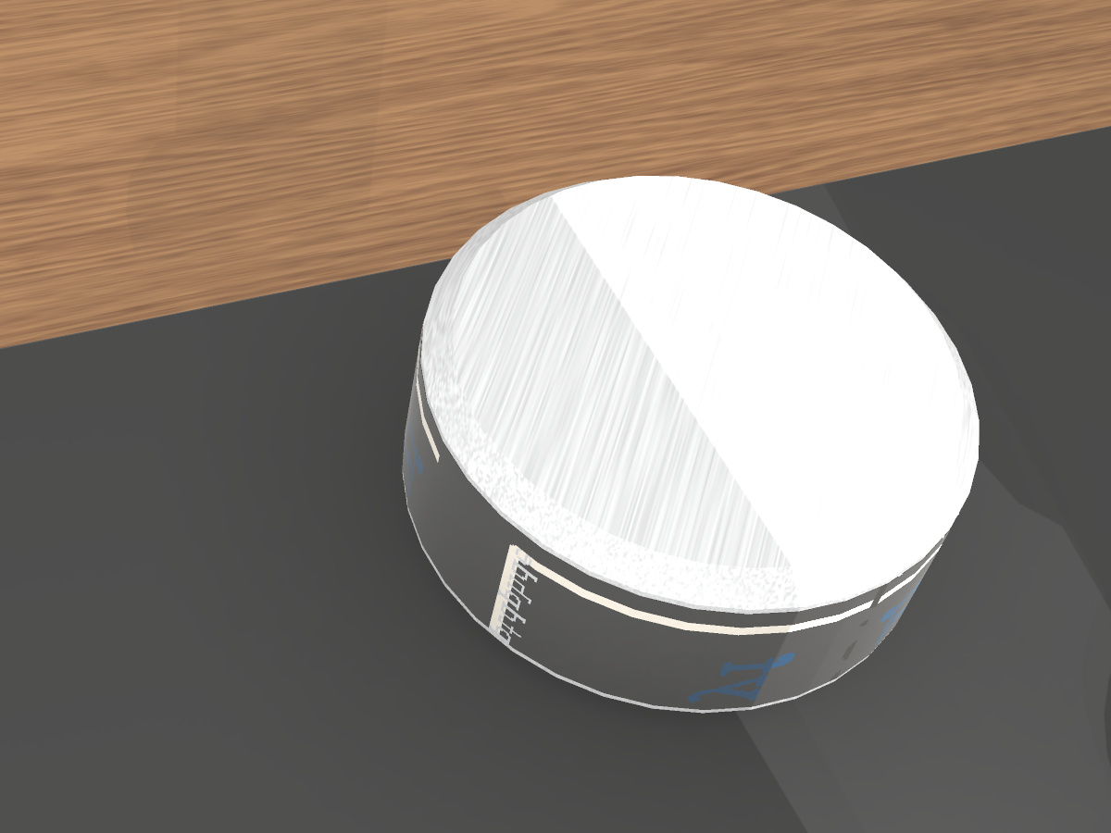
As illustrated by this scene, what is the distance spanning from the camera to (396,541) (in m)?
0.271

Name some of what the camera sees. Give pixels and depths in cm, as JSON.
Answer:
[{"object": "can", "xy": [683, 441], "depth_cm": 24.8}]

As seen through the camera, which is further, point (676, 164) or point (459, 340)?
point (676, 164)

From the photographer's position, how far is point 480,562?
0.821 ft

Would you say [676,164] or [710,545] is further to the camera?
[676,164]

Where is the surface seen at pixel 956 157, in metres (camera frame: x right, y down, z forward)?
(0.081, -0.052, 0.356)

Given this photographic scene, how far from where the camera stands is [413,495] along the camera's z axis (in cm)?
26.6

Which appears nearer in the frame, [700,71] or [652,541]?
[652,541]

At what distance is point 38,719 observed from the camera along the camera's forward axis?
0.242 meters

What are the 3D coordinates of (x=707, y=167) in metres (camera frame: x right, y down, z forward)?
(0.149, -0.243, 1.717)

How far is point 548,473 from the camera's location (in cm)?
24.0

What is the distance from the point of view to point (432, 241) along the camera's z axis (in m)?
1.587

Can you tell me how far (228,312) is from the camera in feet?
0.971

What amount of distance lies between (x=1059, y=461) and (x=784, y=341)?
0.071 m

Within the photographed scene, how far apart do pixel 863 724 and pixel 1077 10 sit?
1.894 meters

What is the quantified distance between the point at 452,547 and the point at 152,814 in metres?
0.056

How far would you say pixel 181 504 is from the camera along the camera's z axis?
0.882ft

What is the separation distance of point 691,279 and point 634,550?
0.174ft
